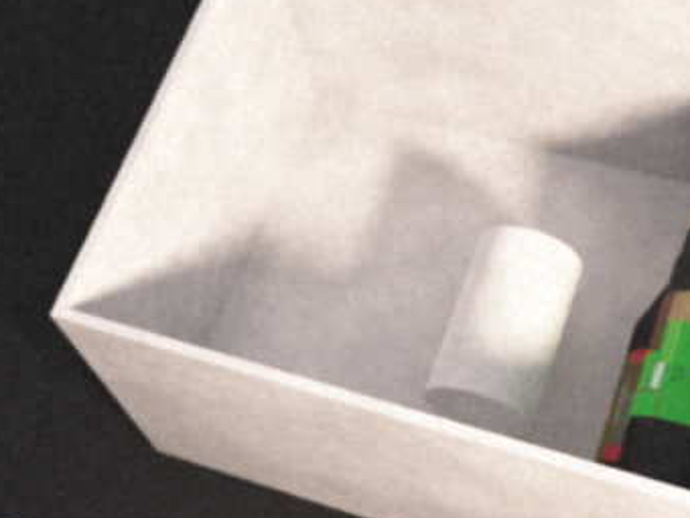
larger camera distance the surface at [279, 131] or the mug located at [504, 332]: the surface at [279, 131]
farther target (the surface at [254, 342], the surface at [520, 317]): the surface at [254, 342]
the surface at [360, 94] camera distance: 100.1 cm
